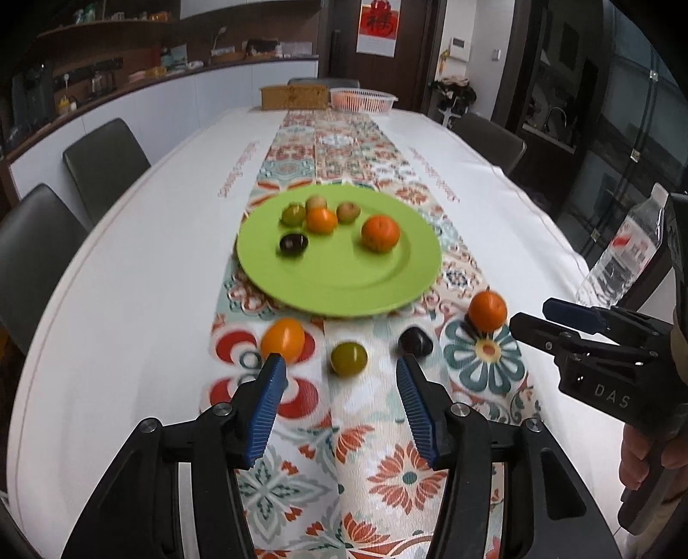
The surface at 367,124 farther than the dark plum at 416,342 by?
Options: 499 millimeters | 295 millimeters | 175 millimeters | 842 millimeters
499 millimeters
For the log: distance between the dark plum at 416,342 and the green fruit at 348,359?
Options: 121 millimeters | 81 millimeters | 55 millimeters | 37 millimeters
55 millimeters
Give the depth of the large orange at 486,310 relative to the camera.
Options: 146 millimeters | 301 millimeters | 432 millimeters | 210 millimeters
210 millimeters
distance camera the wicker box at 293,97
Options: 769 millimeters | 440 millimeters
769 millimeters
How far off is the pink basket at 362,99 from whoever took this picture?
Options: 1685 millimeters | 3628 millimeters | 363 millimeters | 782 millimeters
782 millimeters
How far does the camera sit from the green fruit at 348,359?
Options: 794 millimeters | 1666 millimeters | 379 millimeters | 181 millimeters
181 millimeters
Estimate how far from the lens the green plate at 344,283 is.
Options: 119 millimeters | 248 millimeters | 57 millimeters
248 millimeters
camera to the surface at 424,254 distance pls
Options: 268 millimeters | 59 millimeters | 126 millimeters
268 millimeters
